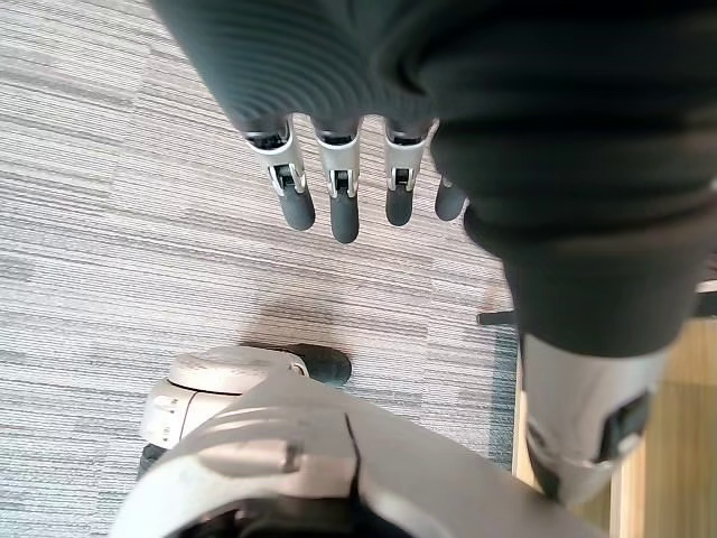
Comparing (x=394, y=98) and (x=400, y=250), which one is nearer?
(x=394, y=98)

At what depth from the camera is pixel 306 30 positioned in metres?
0.062

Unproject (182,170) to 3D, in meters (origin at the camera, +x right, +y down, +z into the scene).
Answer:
(-0.296, -0.170, 0.537)

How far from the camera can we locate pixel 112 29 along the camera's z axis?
0.537 meters

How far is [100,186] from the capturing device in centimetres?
50.4

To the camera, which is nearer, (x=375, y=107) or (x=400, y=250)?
(x=375, y=107)

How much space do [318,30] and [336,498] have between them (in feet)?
0.283

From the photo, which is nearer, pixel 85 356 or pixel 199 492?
pixel 199 492

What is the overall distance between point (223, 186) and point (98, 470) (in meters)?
0.444

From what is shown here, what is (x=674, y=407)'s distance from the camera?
1.193ft

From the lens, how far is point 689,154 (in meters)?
0.046

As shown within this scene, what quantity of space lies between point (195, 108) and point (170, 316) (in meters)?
0.340

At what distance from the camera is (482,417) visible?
2.033ft

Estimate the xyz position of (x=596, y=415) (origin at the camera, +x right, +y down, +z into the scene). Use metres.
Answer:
(0.043, 0.026, 0.064)

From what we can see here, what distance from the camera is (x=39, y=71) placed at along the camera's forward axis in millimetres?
502

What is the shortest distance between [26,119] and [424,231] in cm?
64.3

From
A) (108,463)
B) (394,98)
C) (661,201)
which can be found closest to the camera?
(661,201)

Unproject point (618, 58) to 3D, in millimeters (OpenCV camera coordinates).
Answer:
(31, -28, 42)

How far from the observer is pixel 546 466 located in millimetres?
76

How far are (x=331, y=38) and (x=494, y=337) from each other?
0.656 m

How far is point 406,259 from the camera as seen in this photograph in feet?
2.041

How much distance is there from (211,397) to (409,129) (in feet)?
0.904

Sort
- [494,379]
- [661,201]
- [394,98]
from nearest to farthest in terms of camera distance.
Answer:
[661,201] → [394,98] → [494,379]
